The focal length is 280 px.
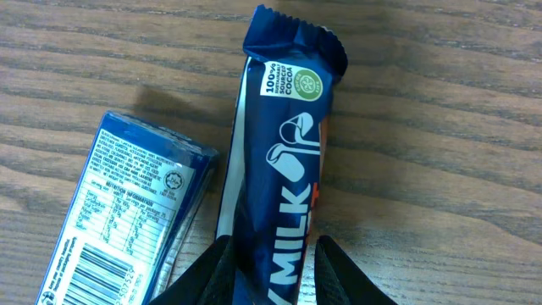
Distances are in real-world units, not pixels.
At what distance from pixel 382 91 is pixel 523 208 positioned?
6.8cm

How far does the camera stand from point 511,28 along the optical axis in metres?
0.100

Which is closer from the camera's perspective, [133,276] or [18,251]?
[133,276]

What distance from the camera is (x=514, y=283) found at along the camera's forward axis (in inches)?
4.06

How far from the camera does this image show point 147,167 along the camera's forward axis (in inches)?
3.48

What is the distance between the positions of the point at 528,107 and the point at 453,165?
0.034 m

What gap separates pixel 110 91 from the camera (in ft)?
0.373

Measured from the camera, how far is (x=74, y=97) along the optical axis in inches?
4.53

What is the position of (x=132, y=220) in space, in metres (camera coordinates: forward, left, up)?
(0.090, 0.046, -0.022)

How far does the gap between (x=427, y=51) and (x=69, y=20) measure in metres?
0.145

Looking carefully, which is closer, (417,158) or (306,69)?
(306,69)

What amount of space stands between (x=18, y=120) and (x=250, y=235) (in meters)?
0.116

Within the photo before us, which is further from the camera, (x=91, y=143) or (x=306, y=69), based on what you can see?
(x=91, y=143)

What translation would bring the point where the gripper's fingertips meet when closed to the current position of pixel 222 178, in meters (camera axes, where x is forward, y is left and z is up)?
(0.015, 0.019, 0.024)

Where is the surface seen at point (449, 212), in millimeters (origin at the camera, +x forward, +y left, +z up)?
(104, -67, -22)

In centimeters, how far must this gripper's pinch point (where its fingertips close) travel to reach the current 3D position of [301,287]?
2.7

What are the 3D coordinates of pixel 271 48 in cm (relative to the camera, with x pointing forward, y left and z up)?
(7.9, 0.1, 3.0)

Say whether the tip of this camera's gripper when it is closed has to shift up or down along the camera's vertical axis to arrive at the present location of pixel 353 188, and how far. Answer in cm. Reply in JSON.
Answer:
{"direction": "up", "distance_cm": 2.0}

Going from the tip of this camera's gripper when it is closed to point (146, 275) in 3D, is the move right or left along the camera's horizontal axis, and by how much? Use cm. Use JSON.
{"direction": "left", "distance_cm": 4.1}

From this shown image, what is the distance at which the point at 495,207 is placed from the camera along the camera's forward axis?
103 millimetres

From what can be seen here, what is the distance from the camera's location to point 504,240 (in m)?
0.103

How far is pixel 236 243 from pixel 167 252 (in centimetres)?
2.6

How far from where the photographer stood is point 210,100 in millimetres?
110

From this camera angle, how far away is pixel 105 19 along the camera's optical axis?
0.113m

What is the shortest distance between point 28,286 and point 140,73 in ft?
0.347
